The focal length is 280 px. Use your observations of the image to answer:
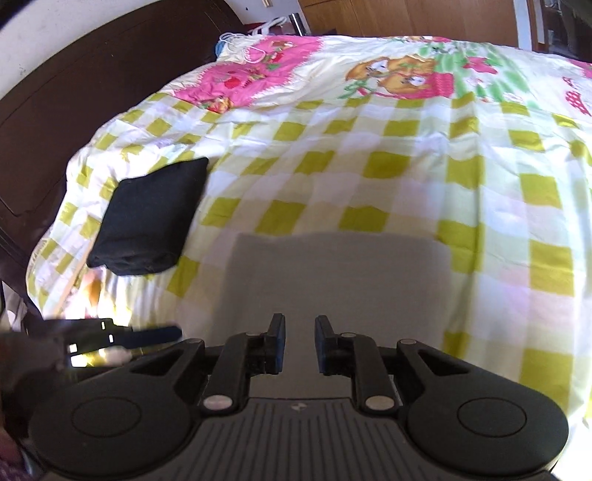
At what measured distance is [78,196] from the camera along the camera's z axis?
1.754 feet

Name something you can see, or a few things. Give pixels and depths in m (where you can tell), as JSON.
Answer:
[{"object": "grey towel", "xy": [333, 281], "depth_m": 0.258}, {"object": "dark headboard", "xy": [56, 111]}, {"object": "folded black cloth", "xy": [148, 218], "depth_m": 0.389}]

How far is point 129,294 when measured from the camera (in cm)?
38.4

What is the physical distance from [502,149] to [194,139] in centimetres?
65.9

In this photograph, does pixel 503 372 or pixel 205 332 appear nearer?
pixel 503 372

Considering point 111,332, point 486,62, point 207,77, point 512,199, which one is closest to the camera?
point 111,332

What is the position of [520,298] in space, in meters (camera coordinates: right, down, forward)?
(0.191, 0.037, 0.178)

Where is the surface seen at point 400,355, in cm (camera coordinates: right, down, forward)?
(3.3, 3.2, 8.0)

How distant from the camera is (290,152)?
0.441 metres

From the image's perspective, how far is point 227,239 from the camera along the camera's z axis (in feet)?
1.165

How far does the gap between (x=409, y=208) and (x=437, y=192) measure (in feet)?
0.139

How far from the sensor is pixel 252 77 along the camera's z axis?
77.8cm

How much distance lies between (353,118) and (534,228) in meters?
0.351

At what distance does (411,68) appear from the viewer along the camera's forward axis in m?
0.552

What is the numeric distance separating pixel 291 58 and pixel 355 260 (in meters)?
0.972

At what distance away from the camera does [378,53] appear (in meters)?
0.673

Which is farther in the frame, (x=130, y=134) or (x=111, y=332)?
(x=130, y=134)

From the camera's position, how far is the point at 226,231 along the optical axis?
14.38 inches
